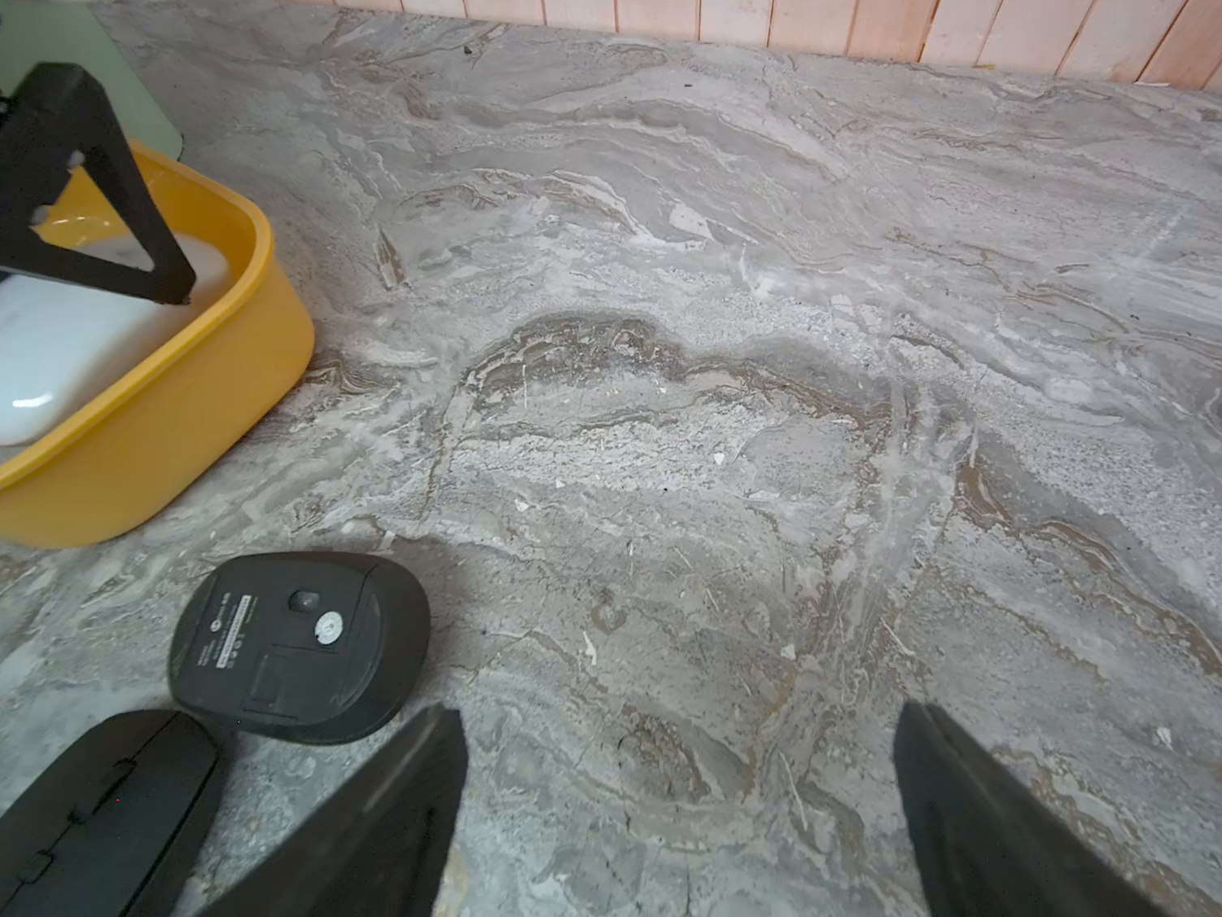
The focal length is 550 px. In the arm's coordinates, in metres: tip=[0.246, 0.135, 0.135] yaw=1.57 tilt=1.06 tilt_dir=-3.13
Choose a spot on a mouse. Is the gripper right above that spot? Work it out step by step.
Mouse: at (94, 844)
Spot straight below the gripper: (691, 780)
Offset right in the picture ≈ -0.186 m
Offset up in the picture ≈ -0.020 m
Picture right, in the arm's axes = (cos(yaw), sin(yaw)) = (cos(1.57), sin(1.57)) = (0.001, 1.000)
Picture up, in the arm's axes = (-sin(yaw), cos(yaw)) = (-1.000, 0.001)
Move = offset right × picture right + offset up × picture up = -0.186 × (0.001, 1.000) + (-0.020) × (-1.000, 0.001) = (0.020, -0.186) m
Target = tip + move = (0.246, 0.135) + (0.020, -0.186) = (0.266, -0.051) m
Distance to move = √(0.020² + (-0.186)²) = 0.187 m
Lined up (within 0.02 m)? 0.187 ≥ 0.02, so no
